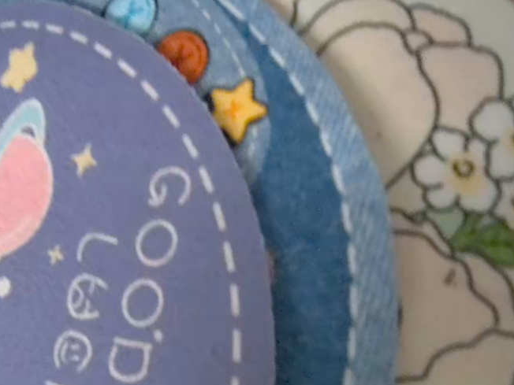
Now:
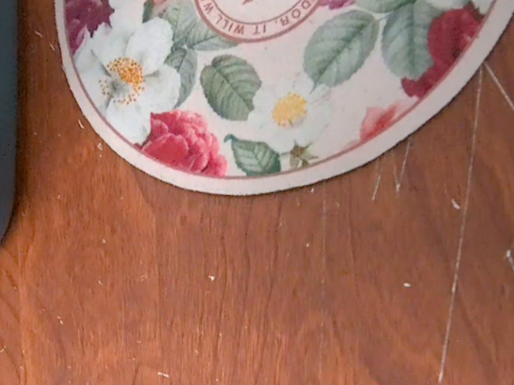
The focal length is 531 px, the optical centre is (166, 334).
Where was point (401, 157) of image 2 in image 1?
out of view
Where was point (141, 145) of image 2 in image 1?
out of view
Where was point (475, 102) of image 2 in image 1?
out of view
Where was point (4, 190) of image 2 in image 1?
out of view
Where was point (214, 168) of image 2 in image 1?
out of view
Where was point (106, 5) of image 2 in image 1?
out of view
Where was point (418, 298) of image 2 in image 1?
out of view
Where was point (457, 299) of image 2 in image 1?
out of view
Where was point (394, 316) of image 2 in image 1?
out of view
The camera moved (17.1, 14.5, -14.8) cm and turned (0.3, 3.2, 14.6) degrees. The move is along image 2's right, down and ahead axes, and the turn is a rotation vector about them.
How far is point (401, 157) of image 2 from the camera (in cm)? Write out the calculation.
In image 1: out of view, so can't triangulate
Estimated depth ≈ 18.4 cm
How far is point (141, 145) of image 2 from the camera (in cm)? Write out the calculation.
In image 1: out of view, so can't triangulate
Estimated depth ≈ 21.5 cm
